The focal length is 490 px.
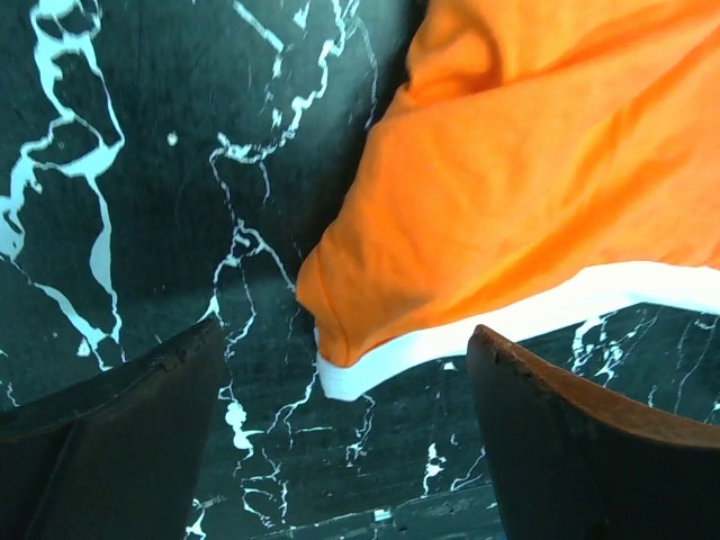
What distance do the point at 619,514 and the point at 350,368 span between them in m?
0.103

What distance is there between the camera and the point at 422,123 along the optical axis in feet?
0.448

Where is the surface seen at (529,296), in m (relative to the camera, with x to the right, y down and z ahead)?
(0.063, 0.010, 0.182)

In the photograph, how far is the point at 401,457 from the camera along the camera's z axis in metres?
0.250

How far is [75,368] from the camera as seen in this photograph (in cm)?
17.3

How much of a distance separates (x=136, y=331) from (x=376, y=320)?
87 millimetres

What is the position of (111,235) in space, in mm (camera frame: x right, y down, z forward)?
(-79, -11, 153)

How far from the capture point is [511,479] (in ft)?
0.364

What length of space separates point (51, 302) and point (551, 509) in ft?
0.519

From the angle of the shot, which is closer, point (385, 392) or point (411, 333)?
point (411, 333)

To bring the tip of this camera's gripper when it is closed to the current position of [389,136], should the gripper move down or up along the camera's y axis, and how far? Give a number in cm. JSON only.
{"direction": "up", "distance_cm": 5.8}

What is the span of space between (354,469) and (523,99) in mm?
192

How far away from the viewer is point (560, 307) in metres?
0.202

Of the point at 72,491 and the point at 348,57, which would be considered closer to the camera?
the point at 72,491

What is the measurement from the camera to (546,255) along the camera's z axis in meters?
0.174

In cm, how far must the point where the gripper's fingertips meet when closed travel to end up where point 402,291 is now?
2.2

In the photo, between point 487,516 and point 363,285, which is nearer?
point 363,285

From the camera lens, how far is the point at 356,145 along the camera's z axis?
0.161m

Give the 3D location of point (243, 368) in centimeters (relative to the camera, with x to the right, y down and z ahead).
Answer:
(-4.7, 3.9, 19.4)

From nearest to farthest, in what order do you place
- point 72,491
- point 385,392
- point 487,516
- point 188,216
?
point 72,491 < point 188,216 < point 385,392 < point 487,516

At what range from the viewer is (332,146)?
6.27 inches

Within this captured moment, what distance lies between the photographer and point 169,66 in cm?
13.5

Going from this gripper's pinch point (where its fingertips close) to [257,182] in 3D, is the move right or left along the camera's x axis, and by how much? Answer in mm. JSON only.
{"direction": "left", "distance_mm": 28}

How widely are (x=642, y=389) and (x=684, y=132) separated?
16.7 cm

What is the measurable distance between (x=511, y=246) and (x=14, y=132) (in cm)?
15.2

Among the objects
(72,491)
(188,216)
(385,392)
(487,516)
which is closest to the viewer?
(72,491)

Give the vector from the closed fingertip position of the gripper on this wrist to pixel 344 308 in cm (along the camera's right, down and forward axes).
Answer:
(0.0, -0.7, 0.6)
